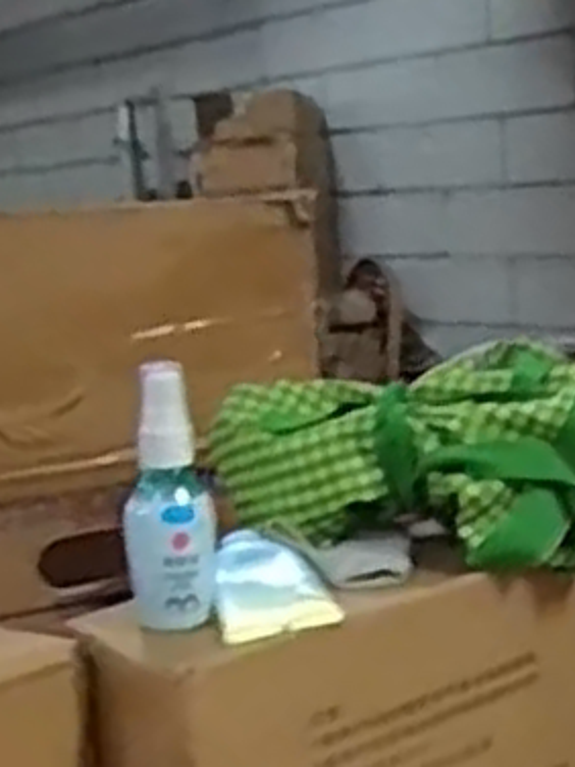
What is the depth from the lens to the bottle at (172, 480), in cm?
64.3
